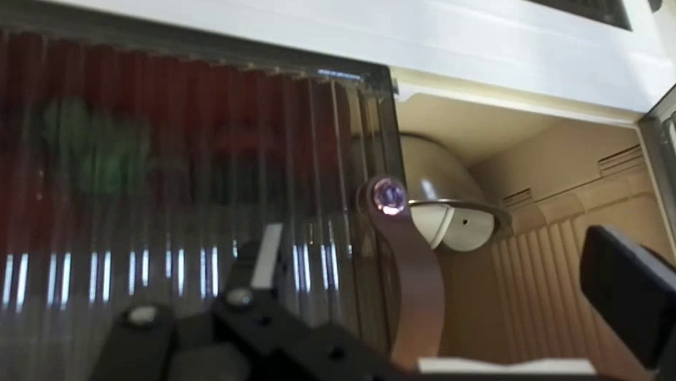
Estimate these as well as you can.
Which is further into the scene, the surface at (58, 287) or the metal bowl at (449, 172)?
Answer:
metal bowl at (449, 172)
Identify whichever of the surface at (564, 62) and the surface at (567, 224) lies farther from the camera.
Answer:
surface at (567, 224)
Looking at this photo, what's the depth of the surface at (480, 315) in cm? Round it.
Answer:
53
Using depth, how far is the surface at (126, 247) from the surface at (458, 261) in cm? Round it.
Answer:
43
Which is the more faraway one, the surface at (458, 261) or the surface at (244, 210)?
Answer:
surface at (458, 261)
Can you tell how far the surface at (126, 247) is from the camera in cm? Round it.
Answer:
18
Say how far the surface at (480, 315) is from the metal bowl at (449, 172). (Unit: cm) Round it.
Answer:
19
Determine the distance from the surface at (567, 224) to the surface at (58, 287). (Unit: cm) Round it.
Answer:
39
